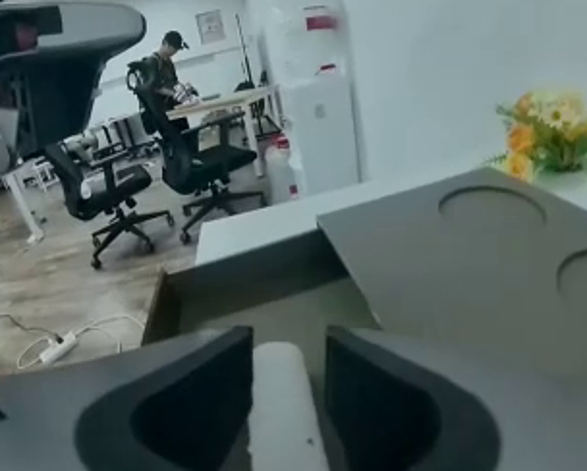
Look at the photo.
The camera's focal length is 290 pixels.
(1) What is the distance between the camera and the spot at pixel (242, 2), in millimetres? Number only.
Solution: 3792
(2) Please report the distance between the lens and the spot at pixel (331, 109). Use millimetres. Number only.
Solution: 1130
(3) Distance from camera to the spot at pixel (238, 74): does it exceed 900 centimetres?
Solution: no
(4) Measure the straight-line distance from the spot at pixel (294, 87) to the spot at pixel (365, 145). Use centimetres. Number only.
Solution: 38.7
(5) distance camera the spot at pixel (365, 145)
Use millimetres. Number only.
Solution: 1174
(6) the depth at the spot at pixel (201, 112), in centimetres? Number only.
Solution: 218.6
